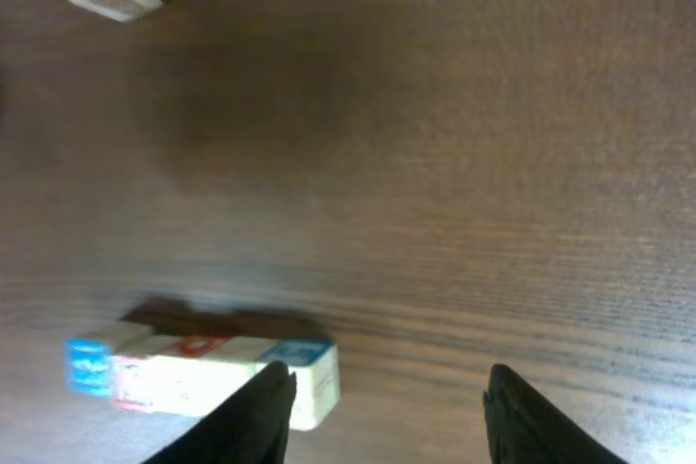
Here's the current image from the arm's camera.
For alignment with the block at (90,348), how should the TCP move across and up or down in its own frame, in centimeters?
16.0cm left / 7.9cm down.

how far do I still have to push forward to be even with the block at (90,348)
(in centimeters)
10.3cm.

